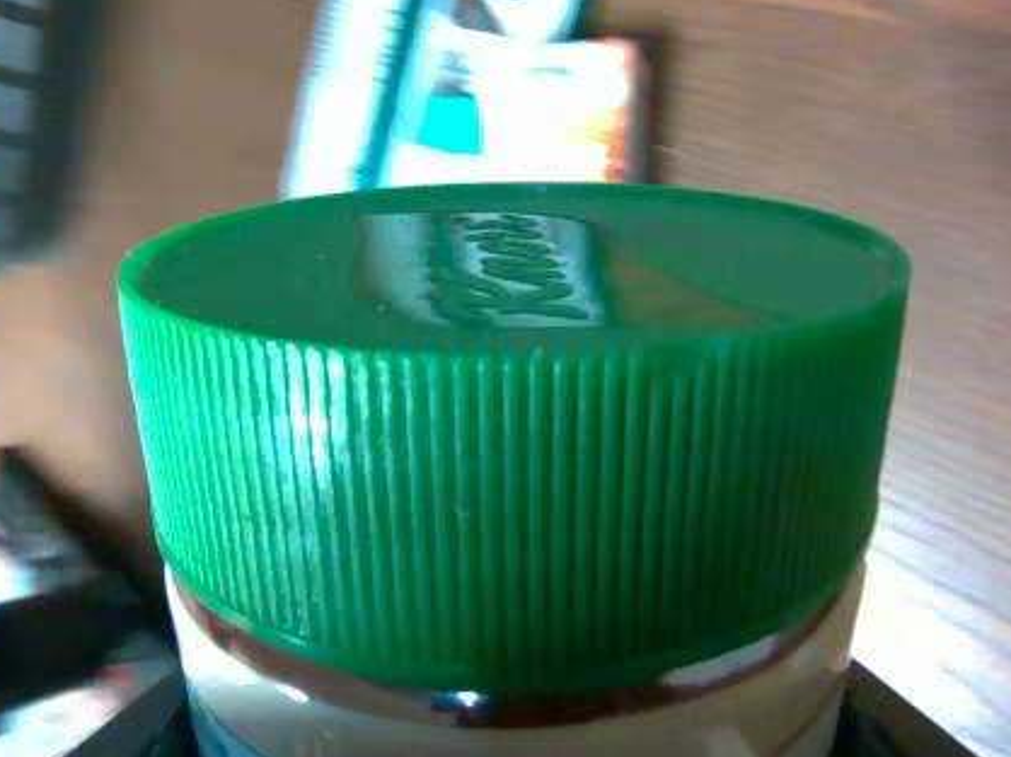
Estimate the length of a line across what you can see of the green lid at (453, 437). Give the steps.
Actual size ≈ 6.1 cm
Opposite edges: (141, 437), (884, 437)
Apparent size = 884 - 141 = 743 px
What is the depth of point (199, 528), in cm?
6.3
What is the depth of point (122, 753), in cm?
6.7
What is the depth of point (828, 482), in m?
0.060
